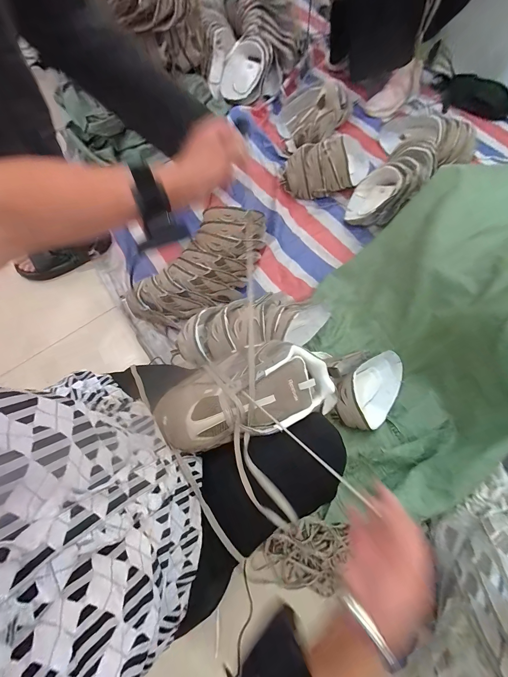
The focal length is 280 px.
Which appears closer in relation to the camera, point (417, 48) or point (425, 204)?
point (425, 204)

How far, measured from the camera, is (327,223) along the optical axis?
40.20 inches

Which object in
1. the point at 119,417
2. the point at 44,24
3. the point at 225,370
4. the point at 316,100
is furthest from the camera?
the point at 316,100

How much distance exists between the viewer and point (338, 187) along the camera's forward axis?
1.00m

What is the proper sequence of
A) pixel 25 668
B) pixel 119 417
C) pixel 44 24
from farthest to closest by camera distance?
pixel 44 24 > pixel 119 417 > pixel 25 668

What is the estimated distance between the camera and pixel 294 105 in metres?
1.10

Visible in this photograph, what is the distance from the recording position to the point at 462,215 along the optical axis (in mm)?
739

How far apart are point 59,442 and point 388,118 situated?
5.324 ft

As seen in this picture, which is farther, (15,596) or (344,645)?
(344,645)

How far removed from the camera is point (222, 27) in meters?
1.09

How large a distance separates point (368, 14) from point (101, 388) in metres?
1.64

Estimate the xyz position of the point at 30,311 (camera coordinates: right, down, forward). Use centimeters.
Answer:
(-70.5, -8.6, 88.5)

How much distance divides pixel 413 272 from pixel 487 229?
19.0 centimetres

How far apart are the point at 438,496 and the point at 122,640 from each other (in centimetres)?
61.3

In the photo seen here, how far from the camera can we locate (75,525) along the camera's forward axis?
204mm

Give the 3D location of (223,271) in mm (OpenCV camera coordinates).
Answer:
(-88, -196, 818)

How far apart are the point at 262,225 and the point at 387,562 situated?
0.90 metres

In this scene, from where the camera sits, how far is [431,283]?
774 millimetres

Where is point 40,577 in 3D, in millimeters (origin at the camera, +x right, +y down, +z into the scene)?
(-130, 146, 171)

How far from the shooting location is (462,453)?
1.925ft

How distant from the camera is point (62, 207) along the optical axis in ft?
0.92

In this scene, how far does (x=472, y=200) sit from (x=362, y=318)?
401mm

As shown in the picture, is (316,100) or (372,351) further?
(316,100)
